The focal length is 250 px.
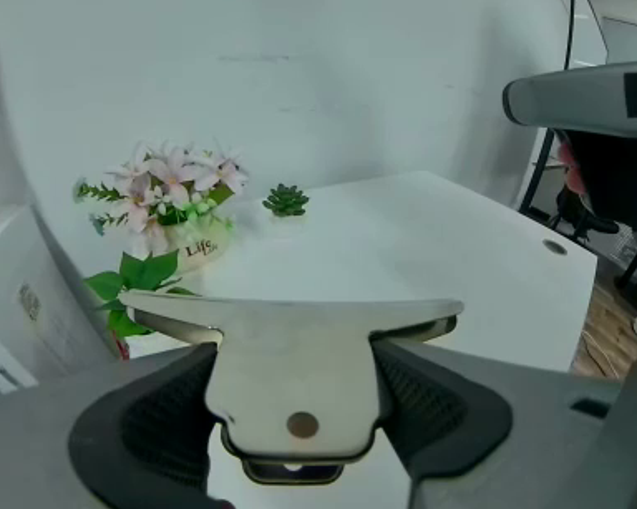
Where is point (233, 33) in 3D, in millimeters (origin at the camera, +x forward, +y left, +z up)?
(363, 160, 433)

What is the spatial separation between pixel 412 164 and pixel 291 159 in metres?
0.502

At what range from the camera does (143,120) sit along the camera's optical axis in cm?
37.0

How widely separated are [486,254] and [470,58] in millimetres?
863

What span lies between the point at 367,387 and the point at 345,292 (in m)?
0.243

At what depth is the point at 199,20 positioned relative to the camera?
0.317 meters

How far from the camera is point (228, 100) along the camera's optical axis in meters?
0.438

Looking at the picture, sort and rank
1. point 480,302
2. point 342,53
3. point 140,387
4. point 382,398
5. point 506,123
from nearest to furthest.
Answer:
point 140,387 → point 382,398 → point 480,302 → point 342,53 → point 506,123

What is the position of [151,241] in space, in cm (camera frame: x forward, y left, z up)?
(26.7, 20.3, 1.2)

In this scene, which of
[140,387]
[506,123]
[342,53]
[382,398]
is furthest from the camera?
[506,123]

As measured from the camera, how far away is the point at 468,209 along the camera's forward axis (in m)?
0.593

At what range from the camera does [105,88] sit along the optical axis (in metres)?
0.297

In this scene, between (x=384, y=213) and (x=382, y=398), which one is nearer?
(x=382, y=398)

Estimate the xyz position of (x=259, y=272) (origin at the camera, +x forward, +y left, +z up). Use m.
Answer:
(0.357, 0.085, -0.027)

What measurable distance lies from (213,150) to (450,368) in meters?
0.552

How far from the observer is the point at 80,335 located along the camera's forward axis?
45.0cm

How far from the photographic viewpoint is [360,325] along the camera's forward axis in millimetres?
114

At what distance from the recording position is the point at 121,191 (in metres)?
0.235

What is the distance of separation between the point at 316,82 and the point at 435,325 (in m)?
0.595

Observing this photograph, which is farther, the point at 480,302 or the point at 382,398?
the point at 480,302

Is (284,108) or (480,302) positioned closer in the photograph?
(480,302)

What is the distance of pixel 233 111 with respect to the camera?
0.458 metres

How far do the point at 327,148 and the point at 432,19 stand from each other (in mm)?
572
